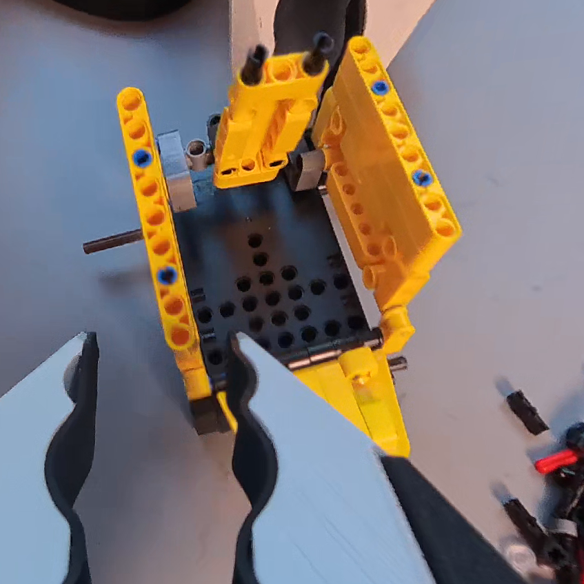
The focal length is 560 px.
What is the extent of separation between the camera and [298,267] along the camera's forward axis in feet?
0.620

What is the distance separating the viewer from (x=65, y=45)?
0.938 feet

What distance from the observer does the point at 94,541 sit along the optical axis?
174mm

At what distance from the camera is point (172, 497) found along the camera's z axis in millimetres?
185

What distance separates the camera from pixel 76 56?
28.3cm

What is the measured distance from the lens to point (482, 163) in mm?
262

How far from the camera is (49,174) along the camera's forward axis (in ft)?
0.816

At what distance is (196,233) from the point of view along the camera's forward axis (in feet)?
0.623

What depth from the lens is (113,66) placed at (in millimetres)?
280
